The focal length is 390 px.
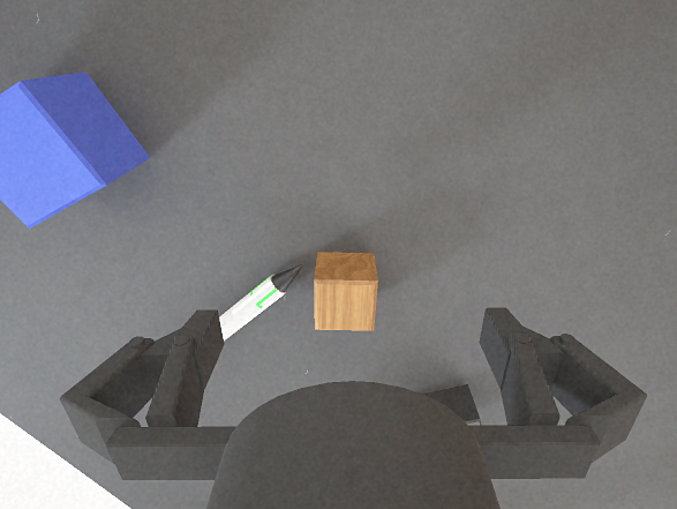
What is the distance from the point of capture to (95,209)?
180mm

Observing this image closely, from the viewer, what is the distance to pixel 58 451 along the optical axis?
264mm

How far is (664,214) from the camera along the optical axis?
0.580 ft

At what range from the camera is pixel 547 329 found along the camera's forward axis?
210 mm

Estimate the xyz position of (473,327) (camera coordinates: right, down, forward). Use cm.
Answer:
(7.3, 3.9, 21.0)

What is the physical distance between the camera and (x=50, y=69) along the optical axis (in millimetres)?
152

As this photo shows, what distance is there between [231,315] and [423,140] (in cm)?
12.2

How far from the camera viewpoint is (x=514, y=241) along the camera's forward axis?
0.606ft

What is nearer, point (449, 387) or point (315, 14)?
point (315, 14)

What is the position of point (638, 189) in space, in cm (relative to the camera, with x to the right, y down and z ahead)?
(13.4, -2.9, 17.1)

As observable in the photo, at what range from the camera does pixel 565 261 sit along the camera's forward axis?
0.622 ft

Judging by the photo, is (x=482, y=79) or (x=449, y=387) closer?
(x=482, y=79)

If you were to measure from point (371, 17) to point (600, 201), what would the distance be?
0.417 feet

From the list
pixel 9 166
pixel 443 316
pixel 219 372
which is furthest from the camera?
pixel 219 372

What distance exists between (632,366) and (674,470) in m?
0.118

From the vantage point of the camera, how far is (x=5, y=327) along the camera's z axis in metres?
0.213

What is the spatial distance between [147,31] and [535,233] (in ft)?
0.597
